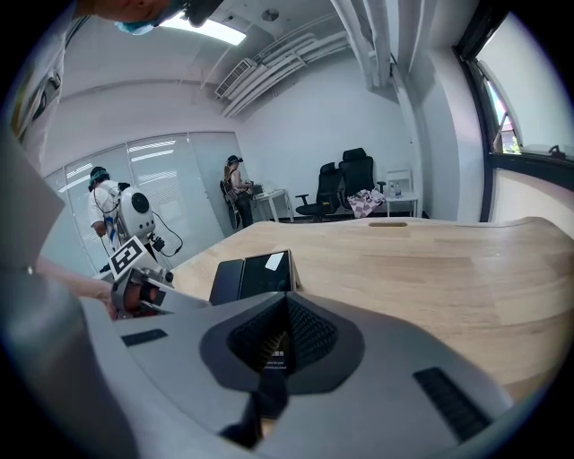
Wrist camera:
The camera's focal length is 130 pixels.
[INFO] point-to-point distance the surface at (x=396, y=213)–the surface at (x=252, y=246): 233 cm
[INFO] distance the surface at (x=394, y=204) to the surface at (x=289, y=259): 240 cm
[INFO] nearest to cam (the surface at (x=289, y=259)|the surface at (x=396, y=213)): the surface at (x=289, y=259)
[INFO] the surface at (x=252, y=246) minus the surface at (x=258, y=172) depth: -252 cm
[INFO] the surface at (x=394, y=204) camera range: 182 cm
